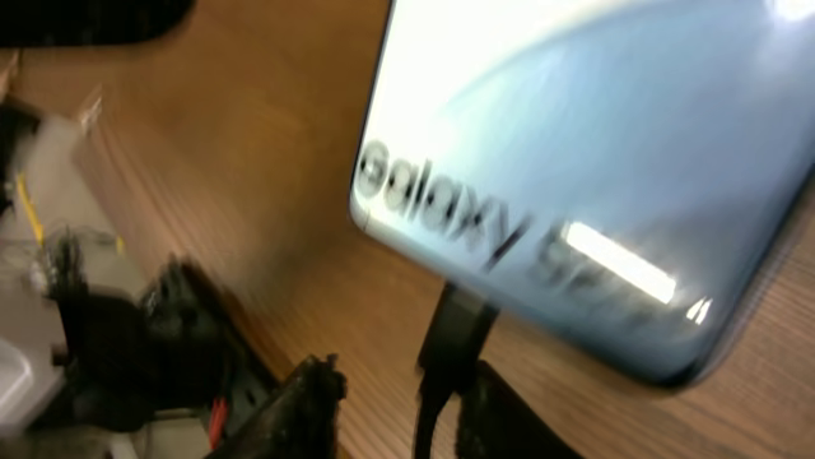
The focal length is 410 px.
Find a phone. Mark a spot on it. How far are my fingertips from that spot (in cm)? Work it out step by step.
Where the fingertips would meet: pixel (402, 379), depth ≈ 9.5 cm
Phone: pixel (587, 152), depth ≈ 6.5 cm
Ahead = object depth - fingertip depth = 6.5 - 9.5 = -3.0 cm
Right of the fingertips ≈ 2.9 cm
Down from the fingertips ≈ -4.7 cm
Total distance = sqrt(ahead^2 + right^2 + down^2) = sqrt((-3.0)^2 + 2.9^2 + (-4.7)^2) = 6.3 cm
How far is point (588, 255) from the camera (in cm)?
6.6
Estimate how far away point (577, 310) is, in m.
0.068
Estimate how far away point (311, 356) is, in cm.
36.0
